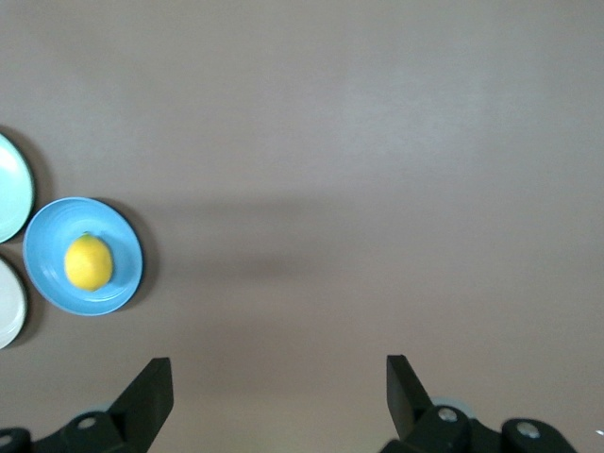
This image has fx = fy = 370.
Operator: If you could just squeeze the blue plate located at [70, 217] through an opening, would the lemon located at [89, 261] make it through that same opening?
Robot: Yes
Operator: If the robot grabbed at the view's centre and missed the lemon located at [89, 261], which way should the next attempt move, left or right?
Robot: Left
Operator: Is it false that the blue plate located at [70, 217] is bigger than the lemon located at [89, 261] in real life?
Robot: No
